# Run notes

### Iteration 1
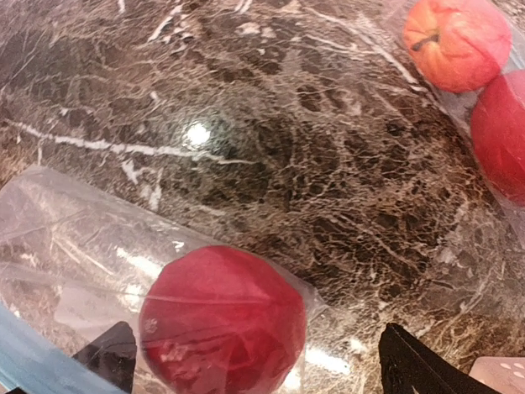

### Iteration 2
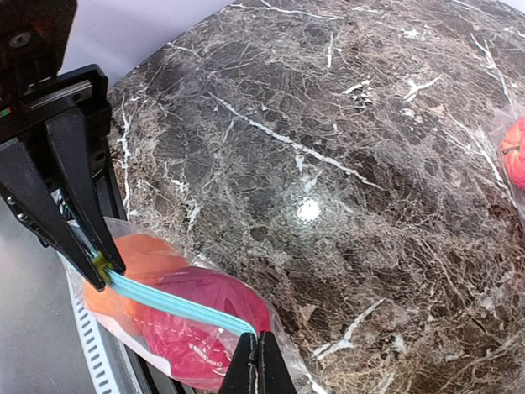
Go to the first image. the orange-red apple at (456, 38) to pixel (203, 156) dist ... 164 millimeters
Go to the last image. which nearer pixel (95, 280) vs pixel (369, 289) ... pixel (95, 280)
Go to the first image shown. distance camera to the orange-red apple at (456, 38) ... 109 millimeters
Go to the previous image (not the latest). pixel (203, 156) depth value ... 179 millimeters
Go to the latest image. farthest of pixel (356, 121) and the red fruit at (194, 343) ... pixel (356, 121)
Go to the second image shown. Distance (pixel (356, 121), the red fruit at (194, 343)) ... 259 millimeters
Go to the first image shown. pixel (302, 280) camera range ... 167 millimeters
